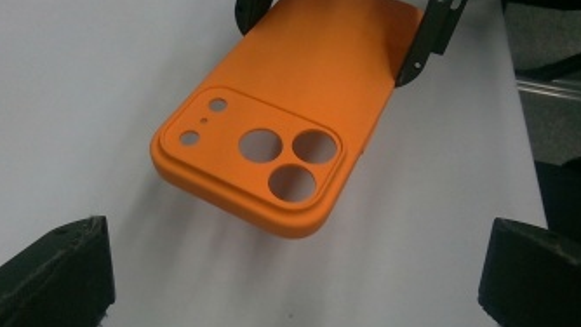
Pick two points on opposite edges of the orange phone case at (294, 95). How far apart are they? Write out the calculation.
True span ≈ 7.3 cm
Endpoints: (224, 58), (369, 135)
Apparent span = √((369 − 224)² + (135 − 58)²) = 164 px
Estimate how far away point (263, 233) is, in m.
0.200
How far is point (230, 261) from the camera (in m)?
0.191
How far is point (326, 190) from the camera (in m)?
0.133
